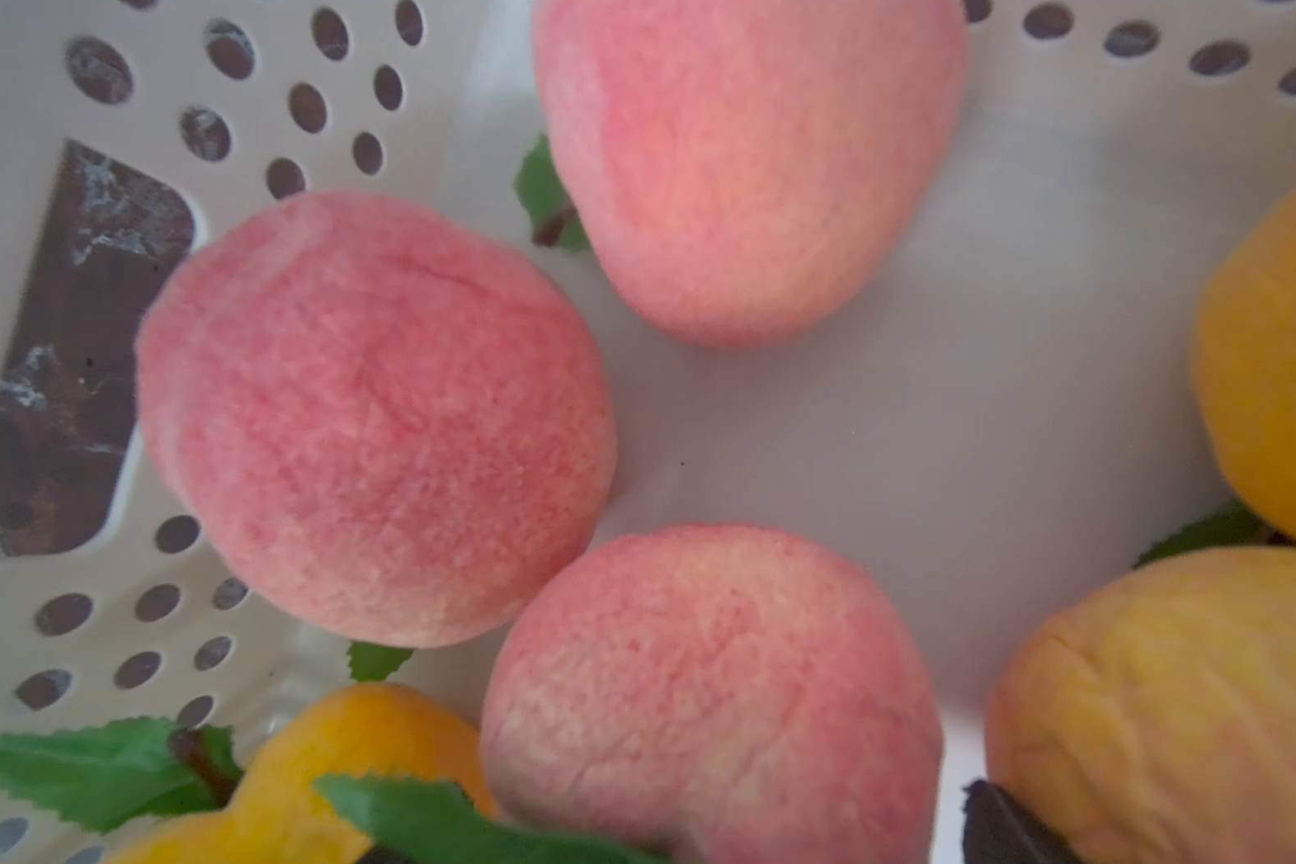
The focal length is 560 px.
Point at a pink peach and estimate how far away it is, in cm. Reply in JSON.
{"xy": [750, 115], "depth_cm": 7.2}
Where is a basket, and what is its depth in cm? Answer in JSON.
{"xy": [970, 435], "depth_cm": 12.0}
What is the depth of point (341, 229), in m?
0.080
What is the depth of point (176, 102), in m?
0.098
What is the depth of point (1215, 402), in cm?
8.5
